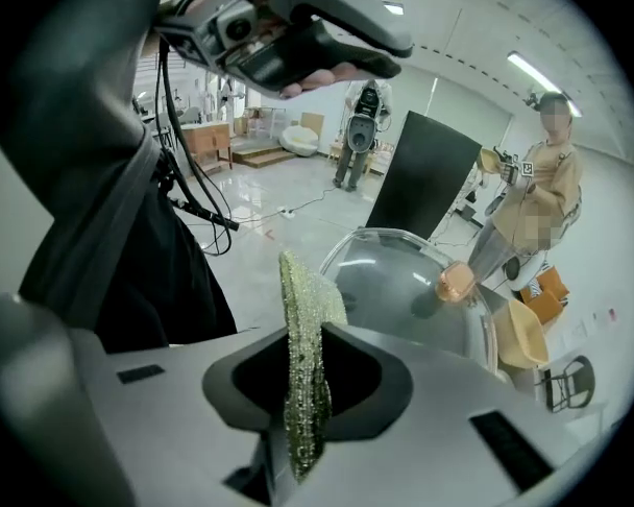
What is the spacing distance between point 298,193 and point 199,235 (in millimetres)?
1314

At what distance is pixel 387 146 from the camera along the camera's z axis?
3053 millimetres

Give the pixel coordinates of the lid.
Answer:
(395, 287)

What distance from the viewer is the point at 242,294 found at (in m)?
0.953

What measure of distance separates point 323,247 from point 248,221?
30.63 inches

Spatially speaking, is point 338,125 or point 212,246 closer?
point 212,246

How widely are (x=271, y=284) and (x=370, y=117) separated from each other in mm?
2271

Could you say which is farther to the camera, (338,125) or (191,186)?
(338,125)

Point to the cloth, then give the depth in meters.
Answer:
(305, 344), 0.090 meters

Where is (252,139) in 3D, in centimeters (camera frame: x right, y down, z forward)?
(-152.0, -272.6, 304.4)

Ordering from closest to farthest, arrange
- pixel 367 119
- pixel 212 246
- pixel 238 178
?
1. pixel 212 246
2. pixel 367 119
3. pixel 238 178

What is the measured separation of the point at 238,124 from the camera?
3.030 metres

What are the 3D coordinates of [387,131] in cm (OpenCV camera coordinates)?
(162.7, -273.4, 283.2)

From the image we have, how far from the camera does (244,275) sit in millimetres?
1047

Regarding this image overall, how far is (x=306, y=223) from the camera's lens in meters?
1.582

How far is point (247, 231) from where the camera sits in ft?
4.428

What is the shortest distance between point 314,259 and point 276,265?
31.0cm

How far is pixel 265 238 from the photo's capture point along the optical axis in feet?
4.365

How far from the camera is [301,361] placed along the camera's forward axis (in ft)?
0.286
